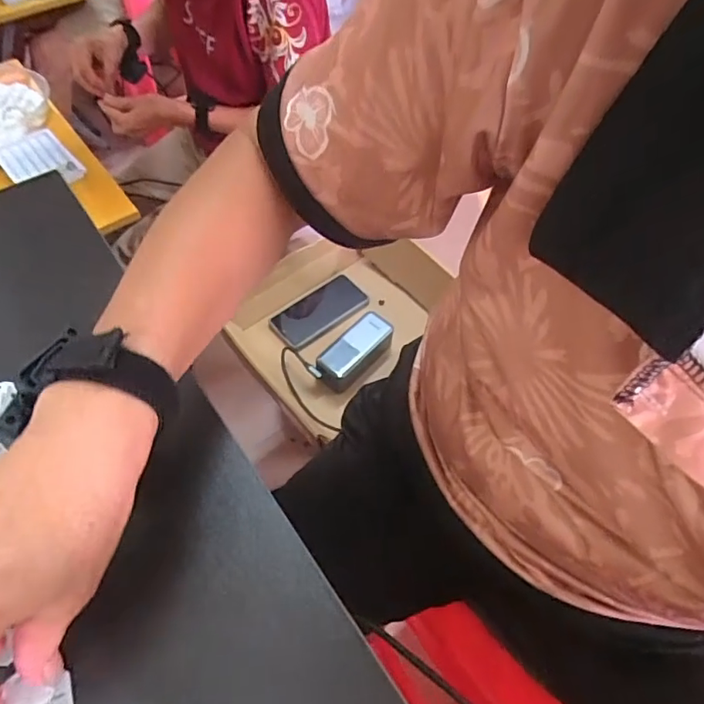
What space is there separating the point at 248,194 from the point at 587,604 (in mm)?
330

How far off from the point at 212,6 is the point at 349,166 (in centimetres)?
81.0

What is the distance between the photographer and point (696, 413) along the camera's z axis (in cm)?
19.3

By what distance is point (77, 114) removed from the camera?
1693 millimetres

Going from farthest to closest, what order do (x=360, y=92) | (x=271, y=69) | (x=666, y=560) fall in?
(x=271, y=69)
(x=666, y=560)
(x=360, y=92)

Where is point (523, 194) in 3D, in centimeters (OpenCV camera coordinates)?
(7.1, -6.5, 21.4)

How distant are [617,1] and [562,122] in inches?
1.47

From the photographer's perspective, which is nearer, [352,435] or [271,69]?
[352,435]

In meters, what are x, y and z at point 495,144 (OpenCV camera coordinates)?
(0.058, -0.083, 0.209)

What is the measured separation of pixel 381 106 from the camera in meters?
0.241

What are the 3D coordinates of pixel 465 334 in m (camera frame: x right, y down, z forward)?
(0.067, -0.010, 0.307)

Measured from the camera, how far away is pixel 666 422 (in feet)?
0.655

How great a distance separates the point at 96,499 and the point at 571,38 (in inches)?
9.77

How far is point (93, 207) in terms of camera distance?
829 millimetres

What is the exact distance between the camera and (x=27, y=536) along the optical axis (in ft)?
0.654

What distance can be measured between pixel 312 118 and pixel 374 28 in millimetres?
52

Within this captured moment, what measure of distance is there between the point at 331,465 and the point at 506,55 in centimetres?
39.2

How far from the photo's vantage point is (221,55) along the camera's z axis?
100.7 cm

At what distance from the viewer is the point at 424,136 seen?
0.244 meters

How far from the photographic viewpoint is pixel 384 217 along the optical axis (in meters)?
0.299

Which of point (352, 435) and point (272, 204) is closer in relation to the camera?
point (272, 204)

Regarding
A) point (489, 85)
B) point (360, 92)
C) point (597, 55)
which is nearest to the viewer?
point (597, 55)

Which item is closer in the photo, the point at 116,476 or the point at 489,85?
the point at 489,85
